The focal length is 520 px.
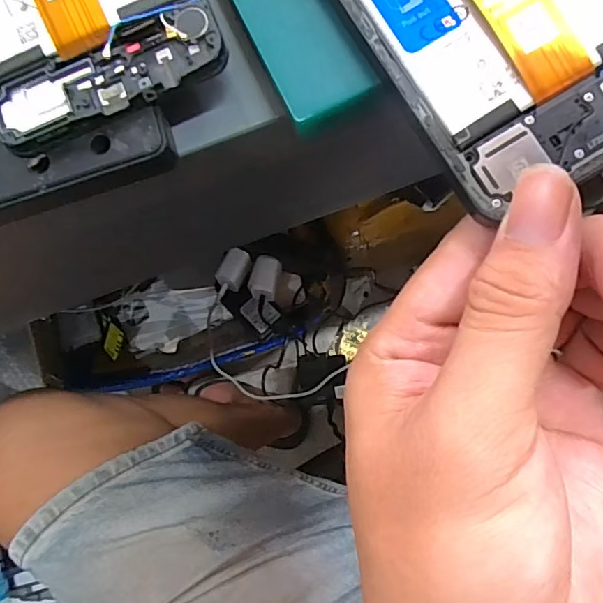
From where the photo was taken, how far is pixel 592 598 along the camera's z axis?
0.137 meters

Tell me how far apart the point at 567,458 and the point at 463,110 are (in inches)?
4.16

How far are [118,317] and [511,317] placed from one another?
638 mm

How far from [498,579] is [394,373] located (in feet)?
0.184

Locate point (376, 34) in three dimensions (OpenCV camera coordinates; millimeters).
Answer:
(21, -75, 144)

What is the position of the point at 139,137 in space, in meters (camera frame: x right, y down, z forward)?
(-0.049, -0.050, 0.157)

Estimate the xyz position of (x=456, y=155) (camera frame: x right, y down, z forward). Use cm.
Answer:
(4.2, -3.9, 13.9)

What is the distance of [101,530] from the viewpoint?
358 millimetres

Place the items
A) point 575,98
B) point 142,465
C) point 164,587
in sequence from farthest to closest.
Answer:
point 142,465
point 164,587
point 575,98

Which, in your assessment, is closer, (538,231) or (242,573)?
(538,231)

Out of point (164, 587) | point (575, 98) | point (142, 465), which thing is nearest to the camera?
point (575, 98)

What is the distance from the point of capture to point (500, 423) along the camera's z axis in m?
0.118

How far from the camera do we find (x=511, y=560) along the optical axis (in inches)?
4.46

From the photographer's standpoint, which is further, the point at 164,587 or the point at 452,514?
the point at 164,587

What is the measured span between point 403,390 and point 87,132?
12.2 centimetres

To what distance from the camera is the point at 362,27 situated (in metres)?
0.145

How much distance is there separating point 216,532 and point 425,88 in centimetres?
33.4

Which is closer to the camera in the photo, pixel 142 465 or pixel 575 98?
pixel 575 98

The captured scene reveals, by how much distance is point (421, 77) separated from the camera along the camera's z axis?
143mm

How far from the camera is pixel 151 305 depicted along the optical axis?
69.1 centimetres

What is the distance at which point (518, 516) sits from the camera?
0.376ft

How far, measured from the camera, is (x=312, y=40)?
0.155 m
